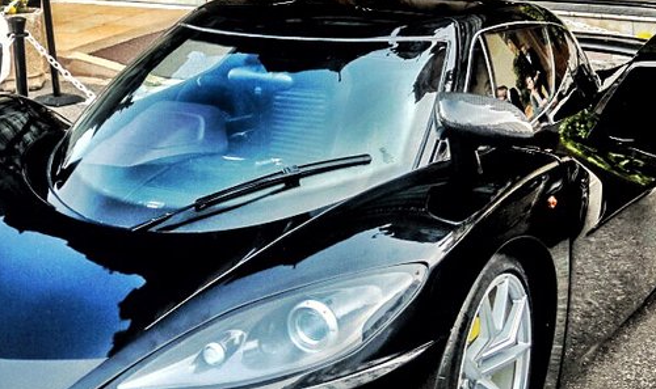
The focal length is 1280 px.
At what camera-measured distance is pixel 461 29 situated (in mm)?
4211

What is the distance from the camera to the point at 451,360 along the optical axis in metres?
3.25

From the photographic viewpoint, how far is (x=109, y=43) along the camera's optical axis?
1162cm

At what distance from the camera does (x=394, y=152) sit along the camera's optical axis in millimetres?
3803

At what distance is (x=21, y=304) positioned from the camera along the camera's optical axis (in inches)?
122

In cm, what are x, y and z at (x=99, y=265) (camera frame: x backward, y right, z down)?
(-327, -59, 18)

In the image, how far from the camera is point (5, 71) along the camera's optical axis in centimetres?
896

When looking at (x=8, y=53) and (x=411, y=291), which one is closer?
(x=411, y=291)

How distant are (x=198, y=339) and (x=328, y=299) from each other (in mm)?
339

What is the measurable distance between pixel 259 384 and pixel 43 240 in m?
0.88

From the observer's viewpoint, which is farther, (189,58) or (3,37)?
(3,37)

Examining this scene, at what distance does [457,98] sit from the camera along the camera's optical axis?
3794mm

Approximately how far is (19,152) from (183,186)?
28.7 inches

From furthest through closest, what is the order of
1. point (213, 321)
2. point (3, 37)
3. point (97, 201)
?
point (3, 37) > point (97, 201) > point (213, 321)

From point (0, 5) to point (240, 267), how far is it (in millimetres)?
7281

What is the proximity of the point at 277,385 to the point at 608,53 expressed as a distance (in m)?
3.82

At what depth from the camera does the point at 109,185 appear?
12.5ft

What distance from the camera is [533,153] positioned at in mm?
4014

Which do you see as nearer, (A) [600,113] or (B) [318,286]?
(B) [318,286]

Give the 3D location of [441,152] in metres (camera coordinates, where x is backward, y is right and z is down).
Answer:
(-3.84, 0.33, -0.12)

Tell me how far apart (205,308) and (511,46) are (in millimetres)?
1851

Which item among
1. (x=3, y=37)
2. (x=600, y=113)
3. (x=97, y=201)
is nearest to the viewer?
(x=97, y=201)

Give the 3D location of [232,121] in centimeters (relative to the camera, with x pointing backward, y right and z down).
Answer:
(-399, -30, -23)
